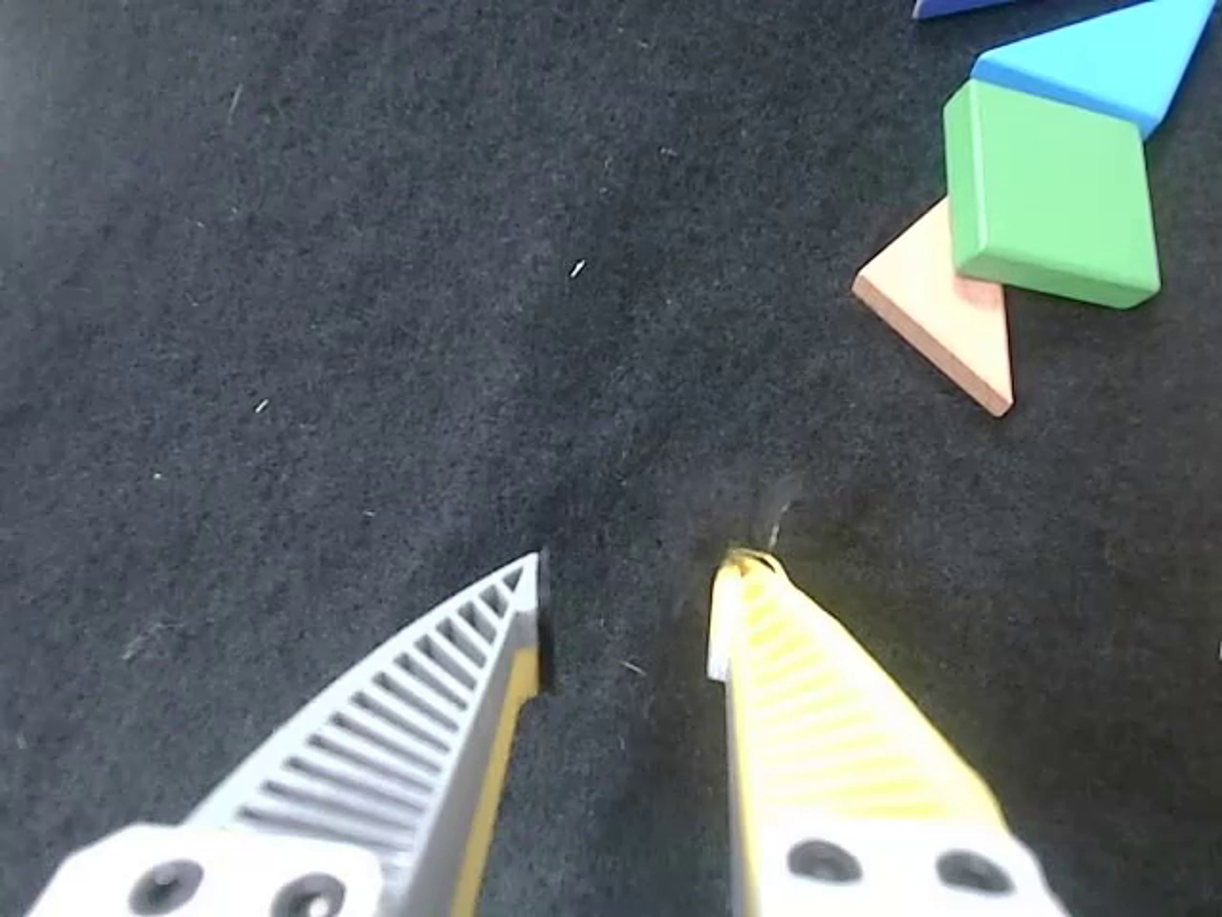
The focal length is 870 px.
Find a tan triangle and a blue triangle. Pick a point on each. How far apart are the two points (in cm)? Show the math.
Tan triangle: at (948, 314), depth ≈ 14.7 cm
Blue triangle: at (1110, 58), depth ≈ 15.4 cm
Difference across the image ≈ 5.7 cm
Depth difference = 15.4 − 14.7 = 0.7 cm
Total distance = √(difference across the image² + depth difference²) = √(5.7² + 0.7²) = 5.7 cm
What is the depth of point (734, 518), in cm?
15.0
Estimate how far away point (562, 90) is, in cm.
17.6
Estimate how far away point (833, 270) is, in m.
0.159
